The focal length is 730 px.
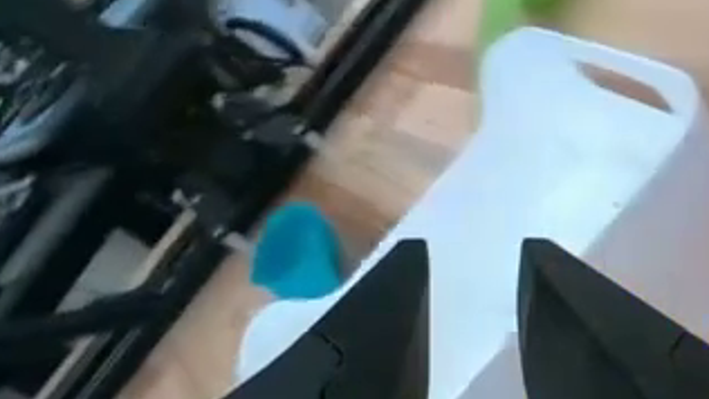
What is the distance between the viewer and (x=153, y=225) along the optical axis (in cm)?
98.0

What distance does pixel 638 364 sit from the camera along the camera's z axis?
6.6 cm

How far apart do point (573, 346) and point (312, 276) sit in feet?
1.236

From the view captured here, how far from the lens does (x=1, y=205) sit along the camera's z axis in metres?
1.125

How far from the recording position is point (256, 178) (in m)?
0.634

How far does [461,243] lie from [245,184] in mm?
324

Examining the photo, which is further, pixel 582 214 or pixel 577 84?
pixel 582 214

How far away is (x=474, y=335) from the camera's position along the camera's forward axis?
13.56 inches

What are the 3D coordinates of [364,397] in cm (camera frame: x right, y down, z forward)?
(0.1, 1.7, 6.3)

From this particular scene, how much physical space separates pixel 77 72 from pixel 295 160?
0.616 feet

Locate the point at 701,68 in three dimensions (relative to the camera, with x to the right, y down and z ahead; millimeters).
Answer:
(170, -64, 337)

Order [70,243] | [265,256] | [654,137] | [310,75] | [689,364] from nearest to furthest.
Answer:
[689,364]
[654,137]
[265,256]
[310,75]
[70,243]

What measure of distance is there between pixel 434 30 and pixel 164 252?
0.343 metres

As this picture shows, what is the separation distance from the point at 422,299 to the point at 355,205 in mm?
434

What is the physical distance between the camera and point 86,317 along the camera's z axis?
24.15 inches

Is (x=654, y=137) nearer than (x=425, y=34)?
Yes

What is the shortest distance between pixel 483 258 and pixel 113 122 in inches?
13.86

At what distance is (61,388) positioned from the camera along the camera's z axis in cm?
68.9

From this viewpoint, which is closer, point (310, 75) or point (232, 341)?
point (232, 341)

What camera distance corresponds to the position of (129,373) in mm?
633

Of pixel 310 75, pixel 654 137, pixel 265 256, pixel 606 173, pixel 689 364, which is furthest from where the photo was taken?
pixel 310 75

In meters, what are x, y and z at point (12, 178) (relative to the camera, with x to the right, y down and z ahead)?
(-0.521, -0.035, 1.140)

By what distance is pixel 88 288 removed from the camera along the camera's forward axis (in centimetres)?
93.1
